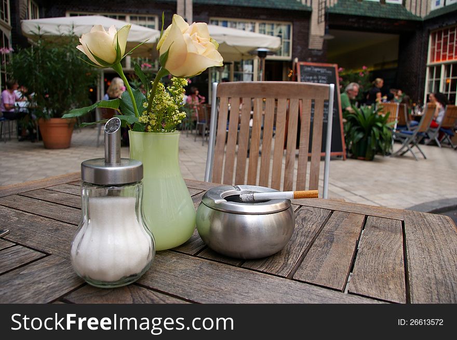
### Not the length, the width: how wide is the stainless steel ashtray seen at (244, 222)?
Maybe 10.1 cm.

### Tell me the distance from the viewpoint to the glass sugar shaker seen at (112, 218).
That's 50.6 cm.

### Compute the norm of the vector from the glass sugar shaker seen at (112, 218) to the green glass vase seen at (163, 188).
That's roughly 8.3 cm.

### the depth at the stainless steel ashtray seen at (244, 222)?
56.0 cm from the camera.

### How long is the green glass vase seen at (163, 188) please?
close to 12.2 cm

